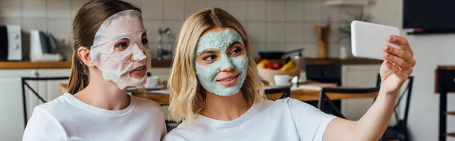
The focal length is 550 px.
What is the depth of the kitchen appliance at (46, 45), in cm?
446.5
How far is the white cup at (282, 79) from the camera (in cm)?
294.9
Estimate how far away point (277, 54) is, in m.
4.773
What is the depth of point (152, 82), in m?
2.910
